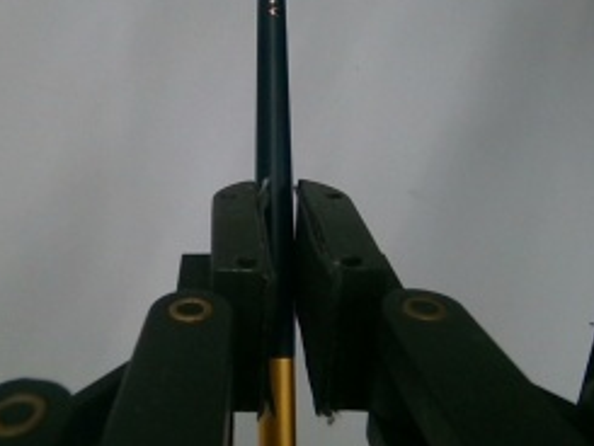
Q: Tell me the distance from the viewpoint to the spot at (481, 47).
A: From where the picture was taken, the spot at (481, 47) is about 21.4 centimetres away.
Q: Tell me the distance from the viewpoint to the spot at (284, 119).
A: From where the picture was taken, the spot at (284, 119) is about 9.8 centimetres away.
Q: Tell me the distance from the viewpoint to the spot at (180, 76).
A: From where the picture was taken, the spot at (180, 76) is about 18.7 centimetres away.
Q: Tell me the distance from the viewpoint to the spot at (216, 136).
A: From where the picture was taken, the spot at (216, 136) is about 18.3 centimetres away.
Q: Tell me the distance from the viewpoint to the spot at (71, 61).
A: From where the picture was taken, the spot at (71, 61) is about 18.0 centimetres away.
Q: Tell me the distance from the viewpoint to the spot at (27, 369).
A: From where the picture was taken, the spot at (27, 369) is about 15.1 centimetres away.
